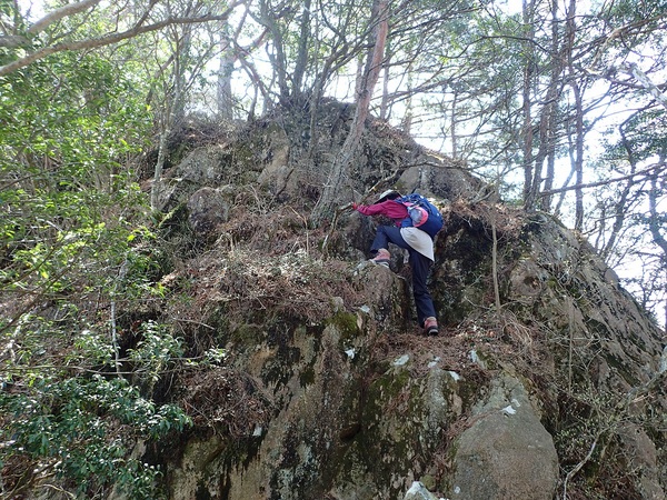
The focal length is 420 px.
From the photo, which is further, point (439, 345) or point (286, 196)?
point (286, 196)

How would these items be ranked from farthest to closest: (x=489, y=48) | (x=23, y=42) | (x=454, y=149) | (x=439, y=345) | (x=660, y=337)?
(x=454, y=149) → (x=489, y=48) → (x=660, y=337) → (x=439, y=345) → (x=23, y=42)

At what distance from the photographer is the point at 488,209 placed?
7.56 metres

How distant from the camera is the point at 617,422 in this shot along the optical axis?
4555 mm

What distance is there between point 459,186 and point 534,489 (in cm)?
691

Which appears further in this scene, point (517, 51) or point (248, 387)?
point (517, 51)

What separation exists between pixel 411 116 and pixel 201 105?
6470 mm

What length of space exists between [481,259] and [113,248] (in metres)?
5.69

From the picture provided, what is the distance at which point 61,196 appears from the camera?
4.03 metres

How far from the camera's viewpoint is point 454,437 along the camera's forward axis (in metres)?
4.50

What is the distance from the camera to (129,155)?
9.25m

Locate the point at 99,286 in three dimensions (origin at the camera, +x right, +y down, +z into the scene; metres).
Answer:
(-2.67, 0.41, 4.84)

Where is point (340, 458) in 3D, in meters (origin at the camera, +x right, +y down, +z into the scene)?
(0.08, 2.39, 4.86)

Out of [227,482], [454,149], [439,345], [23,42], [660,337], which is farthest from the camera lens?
[454,149]

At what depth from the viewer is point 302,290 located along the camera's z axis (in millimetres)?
5961

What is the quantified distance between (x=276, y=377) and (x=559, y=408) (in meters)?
3.54

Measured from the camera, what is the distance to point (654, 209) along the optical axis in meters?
10.8

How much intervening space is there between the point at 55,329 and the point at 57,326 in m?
0.65

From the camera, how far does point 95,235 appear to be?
172 inches

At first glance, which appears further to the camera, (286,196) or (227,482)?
(286,196)

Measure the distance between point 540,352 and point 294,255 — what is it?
3805 millimetres

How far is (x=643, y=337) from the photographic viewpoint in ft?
23.3

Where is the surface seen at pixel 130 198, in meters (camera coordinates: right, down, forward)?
(-2.30, -0.59, 4.81)
